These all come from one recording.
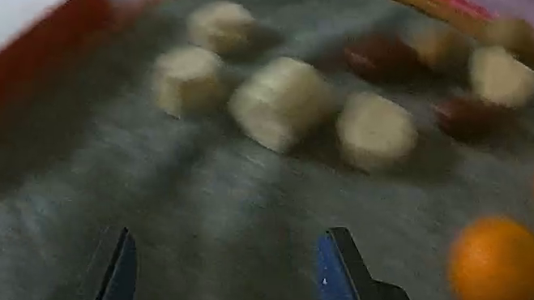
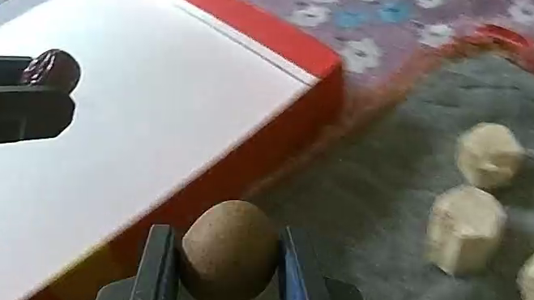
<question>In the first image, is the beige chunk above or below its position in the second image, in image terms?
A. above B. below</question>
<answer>A.</answer>
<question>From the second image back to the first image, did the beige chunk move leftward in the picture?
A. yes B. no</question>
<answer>A.</answer>
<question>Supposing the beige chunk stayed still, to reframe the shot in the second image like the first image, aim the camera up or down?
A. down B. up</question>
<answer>A.</answer>
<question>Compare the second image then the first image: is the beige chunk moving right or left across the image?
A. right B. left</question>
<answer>B.</answer>
